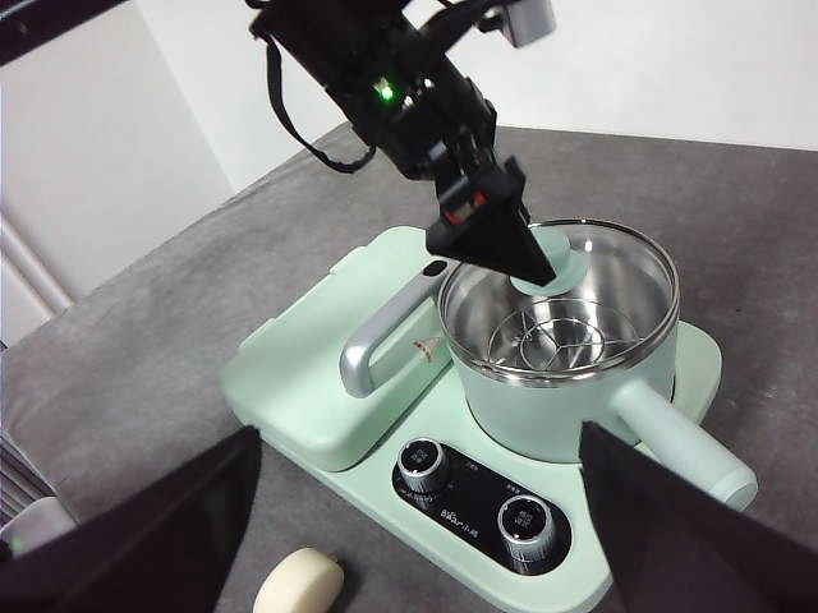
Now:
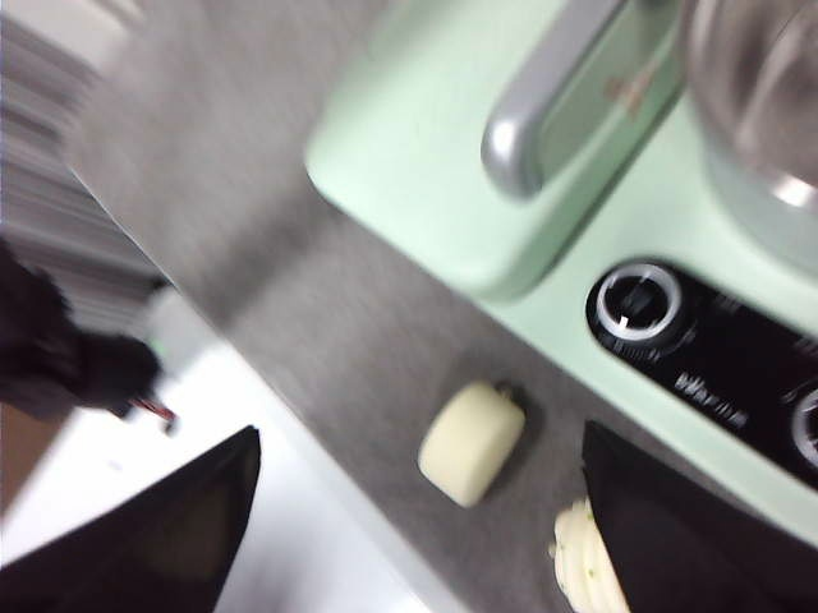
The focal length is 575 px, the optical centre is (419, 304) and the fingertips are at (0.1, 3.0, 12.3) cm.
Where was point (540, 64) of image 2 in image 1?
[378, 321]
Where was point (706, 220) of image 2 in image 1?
[465, 421]
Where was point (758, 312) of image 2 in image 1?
[488, 469]
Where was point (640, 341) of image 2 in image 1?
[421, 484]
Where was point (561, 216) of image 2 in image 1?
[383, 409]
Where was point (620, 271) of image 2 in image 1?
[413, 440]
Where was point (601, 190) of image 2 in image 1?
[408, 405]
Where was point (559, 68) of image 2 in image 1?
[388, 324]
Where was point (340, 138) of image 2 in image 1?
[250, 363]
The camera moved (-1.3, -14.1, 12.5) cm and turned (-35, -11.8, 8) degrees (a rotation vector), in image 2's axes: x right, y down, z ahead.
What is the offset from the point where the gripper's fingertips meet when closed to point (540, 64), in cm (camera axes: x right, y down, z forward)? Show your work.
In image 1: (378, 321)
Lens distortion: small
With the camera's turn undone = (378, 321) rotated by (35, 11.8, -8) degrees = (479, -78)
Disparity in y = -78 - 64 = -142 px
Pixels from centre = -78 - 304 = -382 px
Depth = (focal length · move down - pixels from centre · move ahead) / disparity = (575 · (-14.1) - (-382) · 12.5) / (-142) = (-8107.5 - (-4775)) / (-142) = -3332.5 / (-142) = 23.5 cm
Right of the camera = (x - centre x) · depth / focal length = (540 - 419) · 23.5 / 575 = 4.9 cm
Down from the camera = (y - centre y) · depth / focal length = (64 - 304) · 23.5 / 575 = -9.8 cm
Offset = (right, down, depth) - fingertips = (4.9, -9.8, 23.5) - (0.1, 3.0, 12.3) = (4.8, -12.8, 11.2) cm
Between the fingers? no
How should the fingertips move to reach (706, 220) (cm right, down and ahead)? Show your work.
In image 1: (465, 421)
Lens distortion: small
With the camera's turn undone = (465, 421) rotated by (35, 11.8, -8) degrees = (591, 33)
Disparity in y = 33 - 220 = -187 px
Pixels from centre = 33 - 304 = -271 px
Depth = (focal length · move down - pixels from centre · move ahead) / disparity = (575 · (-14.1) - (-271) · 12.5) / (-187) = (-8107.5 - (-3387.5)) / (-187) = -4720 / (-187) = 25.2 cm
Right of the camera = (x - centre x) · depth / focal length = (706 - 419) · 25.2 / 575 = 12.6 cm
Down from the camera = (y - centre y) · depth / focal length = (220 - 304) · 25.2 / 575 = -3.7 cm
Offset = (right, down, depth) - fingertips = (12.6, -3.7, 25.2) - (0.1, 3.0, 12.3) = (12.5, -6.7, 12.9) cm
Between the fingers? no
